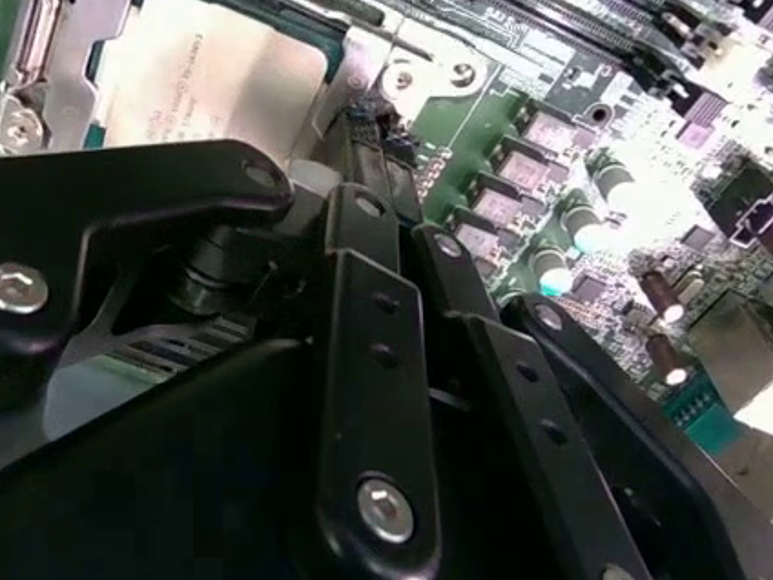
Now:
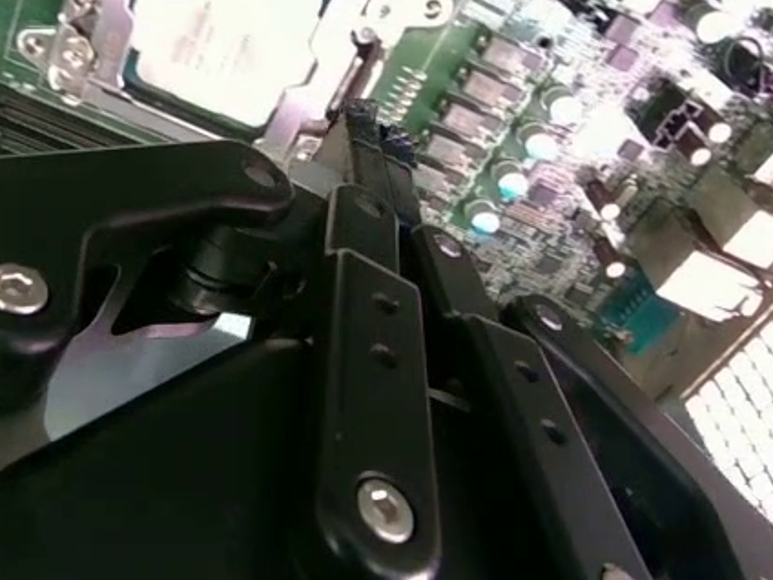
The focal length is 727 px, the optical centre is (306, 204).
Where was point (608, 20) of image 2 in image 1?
[686, 97]
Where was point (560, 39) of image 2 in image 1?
[619, 110]
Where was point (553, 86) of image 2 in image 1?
[607, 165]
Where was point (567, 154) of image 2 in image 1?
[622, 243]
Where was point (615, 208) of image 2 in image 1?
[679, 309]
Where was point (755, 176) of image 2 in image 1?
out of view
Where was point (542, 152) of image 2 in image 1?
[593, 243]
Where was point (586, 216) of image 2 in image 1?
[640, 311]
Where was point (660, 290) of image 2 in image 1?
[734, 407]
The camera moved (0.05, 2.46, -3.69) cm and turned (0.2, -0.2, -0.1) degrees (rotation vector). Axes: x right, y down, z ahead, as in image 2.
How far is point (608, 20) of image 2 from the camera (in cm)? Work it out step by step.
In image 1: (686, 97)
Lens distortion: small
With the camera's turn undone = (686, 97) rotated by (-0.2, 0.2, 0.1) degrees = (689, 100)
Parallax in x = 689 - 608 = 81 px
Pixels from centre = 689 - 306 = 383 px
Depth = (focal length * move right - pixels from centre * move ahead) / parallax = (727 * 0.05 - 383 * (-3.69)) / 81 = (36.35 - (-1413.27)) / 81 = 1449.62 / 81 = 17.9 cm
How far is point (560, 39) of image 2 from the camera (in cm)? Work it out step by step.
In image 1: (619, 110)
Lens distortion: small
With the camera's turn undone = (619, 110) rotated by (-0.2, 0.2, 0.1) degrees = (622, 113)
Parallax in y = 113 - 39 = 74 px
Pixels from centre = 113 - 204 = -91 px
Depth = (focal length * move down - pixels from centre * move ahead) / parallax = (727 * 2.46 - (-91) * (-3.69)) / 74 = (1788.42 - 335.79) / 74 = 1452.63 / 74 = 19.6 cm
